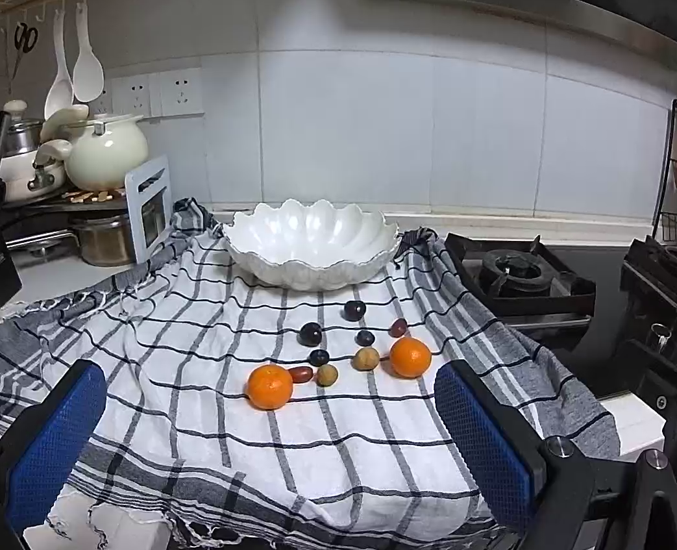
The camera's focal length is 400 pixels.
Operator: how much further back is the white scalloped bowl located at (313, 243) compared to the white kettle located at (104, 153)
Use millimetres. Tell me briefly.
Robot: 172 mm farther.
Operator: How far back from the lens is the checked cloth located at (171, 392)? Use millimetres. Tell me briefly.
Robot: Looks like 375 mm.
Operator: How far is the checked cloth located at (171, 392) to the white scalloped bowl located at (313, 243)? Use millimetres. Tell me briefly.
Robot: roughly 411 mm
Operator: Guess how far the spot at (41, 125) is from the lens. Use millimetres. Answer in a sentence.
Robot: It's about 544 mm away.
